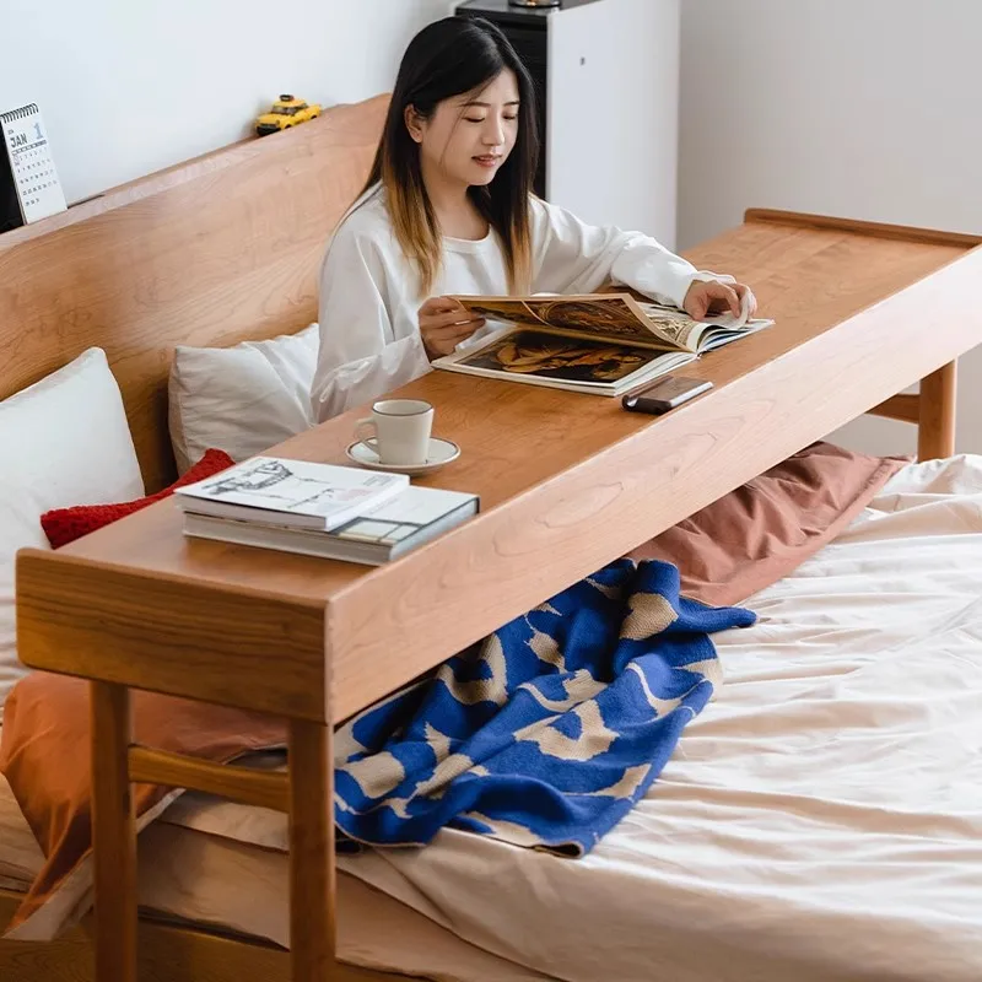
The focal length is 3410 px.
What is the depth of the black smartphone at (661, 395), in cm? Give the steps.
Opposite edges: (629, 412), (702, 379)
True size across the line of sight ≈ 11.0 cm
Apparent size = √((702 - 629)² + (412 - 379)²) = 80 px
Depth = focal length · true size / apparent size = 3410 · 11.0 / 80 = 468.9 cm
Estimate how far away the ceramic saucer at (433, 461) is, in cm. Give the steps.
Opposite edges: (346, 453), (460, 453)
True size across the line of sight ≈ 14.8 cm
Apparent size = 460 - 346 = 114 px
Depth = focal length · true size / apparent size = 3410 · 14.8 / 114 = 442.7 cm
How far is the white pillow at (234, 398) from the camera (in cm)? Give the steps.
Opposite edges: (168, 398), (310, 398)
True size across the line of sight ≈ 22.3 cm
Apparent size = 310 - 168 = 142 px
Depth = focal length · true size / apparent size = 3410 · 22.3 / 142 = 535.5 cm
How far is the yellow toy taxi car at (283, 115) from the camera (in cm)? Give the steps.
Opposite edges: (254, 132), (319, 105)
True size across the line of sight ≈ 12.0 cm
Apparent size = √((319 - 254)² + (132 - 105)²) = 70 px
Depth = focal length · true size / apparent size = 3410 · 12.0 / 70 = 584.6 cm
